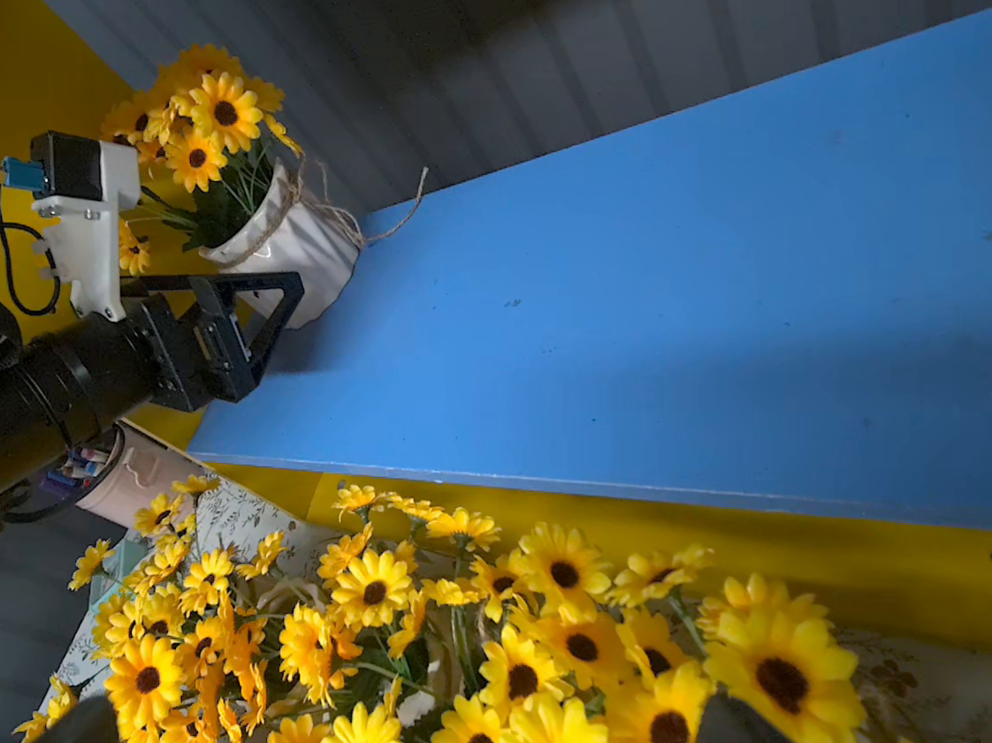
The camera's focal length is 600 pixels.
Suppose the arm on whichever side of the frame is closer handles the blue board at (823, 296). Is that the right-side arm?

Yes.

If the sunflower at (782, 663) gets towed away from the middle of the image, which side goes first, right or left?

Right.

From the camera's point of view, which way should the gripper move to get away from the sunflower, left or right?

Left.

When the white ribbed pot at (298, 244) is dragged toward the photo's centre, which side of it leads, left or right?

Right.

